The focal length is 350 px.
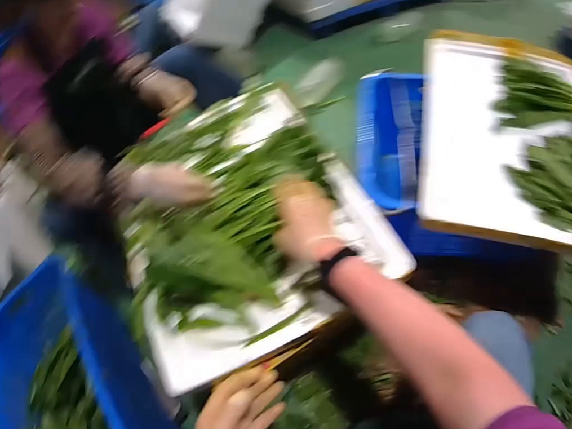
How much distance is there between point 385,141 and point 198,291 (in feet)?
1.625

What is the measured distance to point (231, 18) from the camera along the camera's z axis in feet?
5.010

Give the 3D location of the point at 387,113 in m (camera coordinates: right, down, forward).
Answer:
(0.240, -0.246, 0.783)

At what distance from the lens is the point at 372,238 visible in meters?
0.577

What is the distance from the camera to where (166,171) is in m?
0.595

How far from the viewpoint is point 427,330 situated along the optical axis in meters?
0.335

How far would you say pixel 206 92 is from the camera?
1.321m

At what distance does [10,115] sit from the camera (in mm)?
563

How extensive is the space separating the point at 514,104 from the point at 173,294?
2.760 ft

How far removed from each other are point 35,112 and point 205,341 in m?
0.595

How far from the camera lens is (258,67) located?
1.504 meters

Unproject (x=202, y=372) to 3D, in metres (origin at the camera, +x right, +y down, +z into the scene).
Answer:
(-0.135, 0.251, 0.504)

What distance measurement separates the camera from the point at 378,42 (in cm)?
142.6

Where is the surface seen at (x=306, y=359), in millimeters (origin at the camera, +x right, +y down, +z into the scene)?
(53, 378, 849)

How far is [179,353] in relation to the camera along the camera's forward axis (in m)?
0.532
